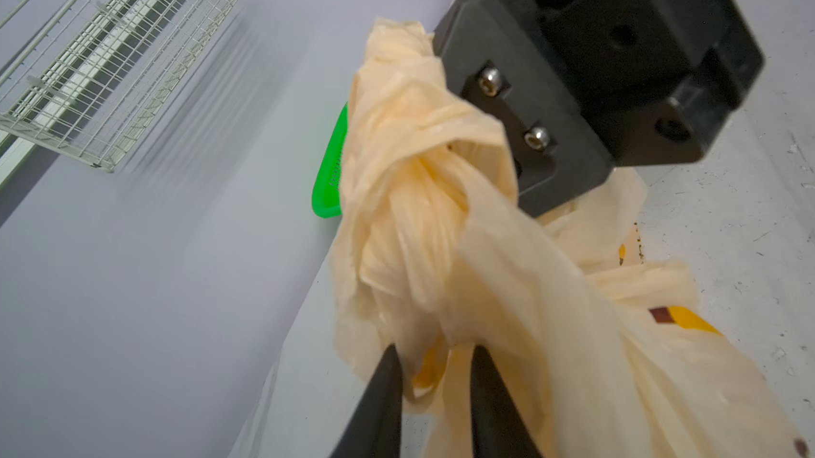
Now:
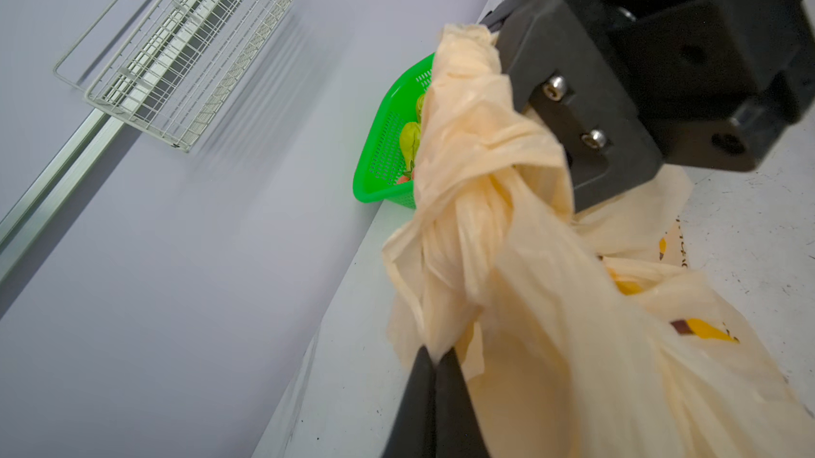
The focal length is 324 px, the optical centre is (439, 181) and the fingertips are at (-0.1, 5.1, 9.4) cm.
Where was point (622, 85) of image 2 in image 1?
[561, 80]
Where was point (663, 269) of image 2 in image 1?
[625, 270]
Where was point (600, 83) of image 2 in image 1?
[537, 76]
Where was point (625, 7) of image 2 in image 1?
[561, 6]
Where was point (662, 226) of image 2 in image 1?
[619, 233]
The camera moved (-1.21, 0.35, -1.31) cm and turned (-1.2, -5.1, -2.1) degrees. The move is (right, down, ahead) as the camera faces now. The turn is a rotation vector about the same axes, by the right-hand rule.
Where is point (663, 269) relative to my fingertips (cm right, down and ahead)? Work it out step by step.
Match in image 1: (625, 270)
Lens distortion: small
With the camera's turn undone = (625, 270) rotated by (1.2, 5.1, 2.1) degrees = (661, 275)
Shift in y = 275 - 269 = 6 px, too small to triangulate
Estimated depth: about 12.0 cm
Right of the camera: about 8.4 cm
Down from the camera: about 3.0 cm
From the fingertips = (right, down, depth) - fingertips = (8.4, 3.0, 12.0) - (-0.1, 5.1, 9.4) = (8.5, -2.1, 2.6) cm
Would closing now pinch that exact spot? no
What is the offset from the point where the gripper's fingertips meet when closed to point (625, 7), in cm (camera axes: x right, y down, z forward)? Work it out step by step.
Match in image 1: (561, 6)
Lens distortion: small
With the camera's turn undone = (561, 6) rotated by (1.2, 5.1, 2.1) degrees = (604, -5)
Shift in x = 604 - 625 = -21 px
Pixels from centre = 604 - 439 = 165 px
Depth = (focal length * move right - pixels from centre * move ahead) / shift = (324 * (-1.21) - 165 * (-1.31)) / (-21) = (-392.04 - (-216.15)) / (-21) = -175.89 / (-21) = 8.4 cm
Right of the camera: about 4.8 cm
Down from the camera: about -4.2 cm
From the fingertips = (right, down, depth) - fingertips = (4.8, -4.2, 8.4) - (-0.1, 5.1, 9.4) = (4.9, -9.3, -1.0) cm
Would closing now pinch that exact spot? no
